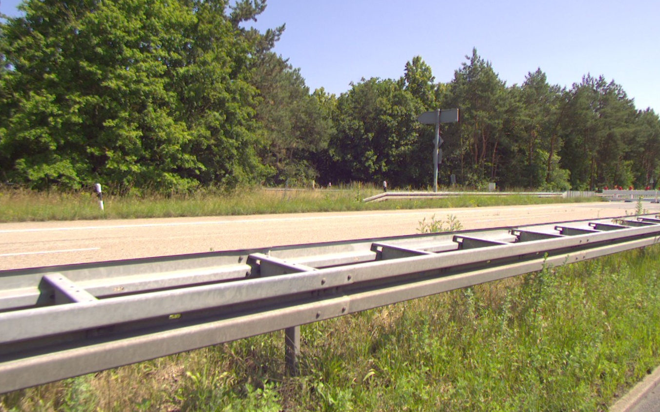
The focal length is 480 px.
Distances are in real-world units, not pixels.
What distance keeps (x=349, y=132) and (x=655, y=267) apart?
5070 cm

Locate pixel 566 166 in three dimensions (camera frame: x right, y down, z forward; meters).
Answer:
(33.07, -5.36, 71.08)

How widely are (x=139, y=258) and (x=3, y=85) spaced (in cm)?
1608

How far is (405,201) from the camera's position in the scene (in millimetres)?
23751

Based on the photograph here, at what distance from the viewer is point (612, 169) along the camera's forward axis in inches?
2957

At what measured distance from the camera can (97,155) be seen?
20.7m

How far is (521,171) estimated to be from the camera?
6199cm

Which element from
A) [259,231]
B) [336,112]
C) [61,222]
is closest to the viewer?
[259,231]

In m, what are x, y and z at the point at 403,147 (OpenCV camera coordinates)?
(8.48, -6.54, 57.14)

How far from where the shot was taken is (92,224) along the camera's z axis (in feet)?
38.0

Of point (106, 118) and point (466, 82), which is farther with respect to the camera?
point (466, 82)

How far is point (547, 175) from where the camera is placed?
210 feet

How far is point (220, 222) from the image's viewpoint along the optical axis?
12862 millimetres

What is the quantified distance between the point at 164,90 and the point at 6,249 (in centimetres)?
1519

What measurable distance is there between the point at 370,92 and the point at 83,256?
2144 inches

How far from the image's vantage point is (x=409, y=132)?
5817 cm

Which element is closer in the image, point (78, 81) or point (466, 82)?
point (78, 81)

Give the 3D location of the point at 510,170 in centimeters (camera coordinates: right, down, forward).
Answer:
(2360, -458, 6576)

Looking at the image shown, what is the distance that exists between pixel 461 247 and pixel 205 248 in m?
4.20

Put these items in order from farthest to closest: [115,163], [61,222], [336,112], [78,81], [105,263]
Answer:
[336,112]
[78,81]
[115,163]
[61,222]
[105,263]

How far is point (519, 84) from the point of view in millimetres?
62711

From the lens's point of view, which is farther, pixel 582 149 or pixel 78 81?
pixel 582 149

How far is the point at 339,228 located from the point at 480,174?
154ft
